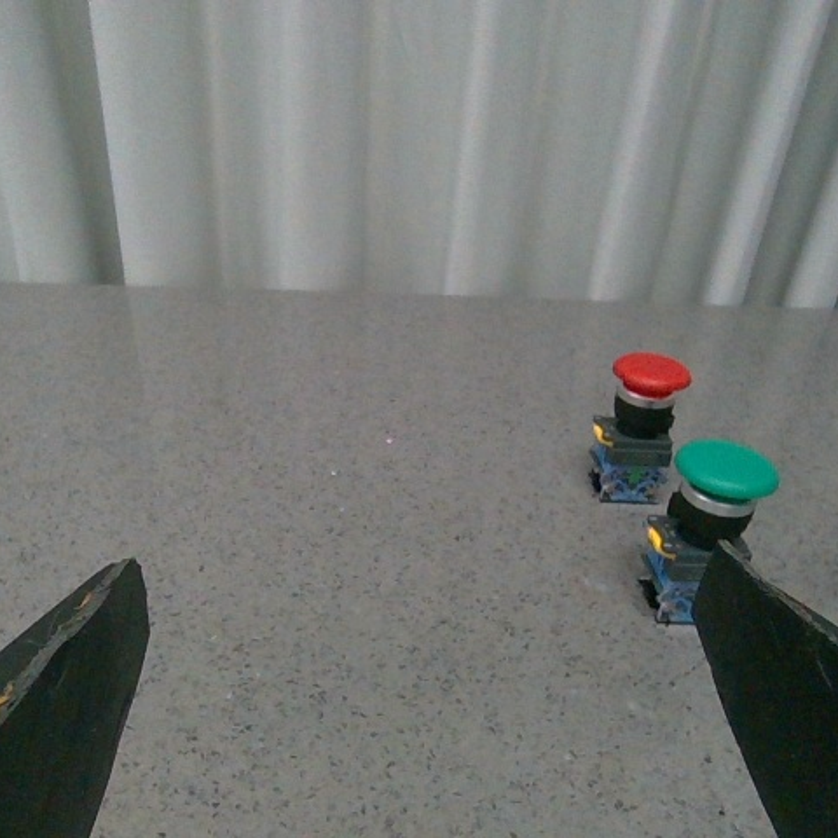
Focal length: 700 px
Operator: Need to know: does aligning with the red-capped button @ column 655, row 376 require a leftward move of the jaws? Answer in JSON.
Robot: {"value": false}
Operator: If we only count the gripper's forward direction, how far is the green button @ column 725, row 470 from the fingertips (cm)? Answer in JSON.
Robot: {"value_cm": 14.7}
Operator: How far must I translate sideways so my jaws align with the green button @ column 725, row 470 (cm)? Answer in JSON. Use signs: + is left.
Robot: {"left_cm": -13.8}
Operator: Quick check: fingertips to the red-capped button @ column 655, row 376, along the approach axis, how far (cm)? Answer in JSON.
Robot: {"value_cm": 23.5}
